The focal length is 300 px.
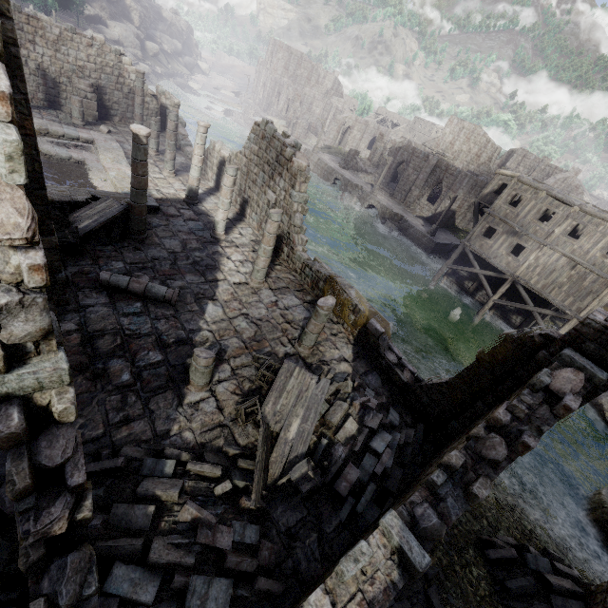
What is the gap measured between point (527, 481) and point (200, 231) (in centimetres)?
1854

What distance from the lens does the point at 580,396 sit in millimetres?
6008

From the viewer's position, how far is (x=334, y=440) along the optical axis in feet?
26.0

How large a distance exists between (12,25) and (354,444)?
10.6 meters

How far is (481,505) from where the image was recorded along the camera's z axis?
415 inches

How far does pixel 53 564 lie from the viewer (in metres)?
3.67

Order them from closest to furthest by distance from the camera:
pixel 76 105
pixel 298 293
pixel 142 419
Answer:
pixel 142 419
pixel 298 293
pixel 76 105

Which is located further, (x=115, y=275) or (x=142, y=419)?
(x=115, y=275)

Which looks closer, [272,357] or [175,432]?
[175,432]

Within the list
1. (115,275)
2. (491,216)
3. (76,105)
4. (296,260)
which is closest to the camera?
(115,275)

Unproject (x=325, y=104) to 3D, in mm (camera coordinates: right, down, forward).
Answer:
(5120, -47897, 72812)

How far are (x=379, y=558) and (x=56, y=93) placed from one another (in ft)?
94.7

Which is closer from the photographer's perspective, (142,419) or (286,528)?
(286,528)

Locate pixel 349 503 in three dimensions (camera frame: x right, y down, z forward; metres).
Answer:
(1.05, 4.63, 7.04)

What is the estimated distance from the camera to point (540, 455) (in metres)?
15.2

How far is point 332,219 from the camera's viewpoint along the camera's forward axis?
33.0m

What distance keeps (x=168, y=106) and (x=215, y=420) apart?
2549 centimetres

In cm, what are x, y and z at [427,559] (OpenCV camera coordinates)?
(188, 391, 466)

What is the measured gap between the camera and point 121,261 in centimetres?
1076

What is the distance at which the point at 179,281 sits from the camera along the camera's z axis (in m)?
11.1

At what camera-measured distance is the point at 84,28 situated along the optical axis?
6034 centimetres

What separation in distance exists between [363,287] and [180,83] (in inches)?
3035

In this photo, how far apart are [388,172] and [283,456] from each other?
44.4 metres
